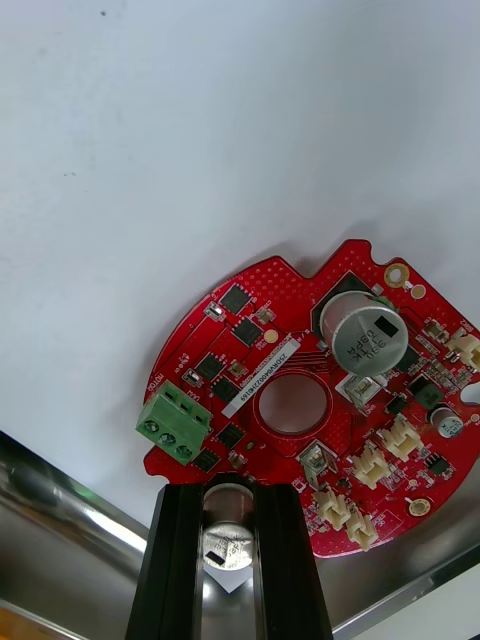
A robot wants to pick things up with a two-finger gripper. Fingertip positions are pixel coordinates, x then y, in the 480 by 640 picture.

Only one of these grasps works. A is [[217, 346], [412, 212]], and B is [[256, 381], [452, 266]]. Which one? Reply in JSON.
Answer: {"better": "B", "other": "slips"}

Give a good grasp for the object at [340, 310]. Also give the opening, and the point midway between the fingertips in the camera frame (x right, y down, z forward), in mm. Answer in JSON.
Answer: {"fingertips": [[303, 384], [411, 270]], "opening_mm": 43, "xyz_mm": [35, 5, 109]}

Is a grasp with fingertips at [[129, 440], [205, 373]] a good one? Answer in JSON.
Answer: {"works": true}

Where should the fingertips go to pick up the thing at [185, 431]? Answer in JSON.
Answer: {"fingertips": [[134, 451], [218, 376]]}

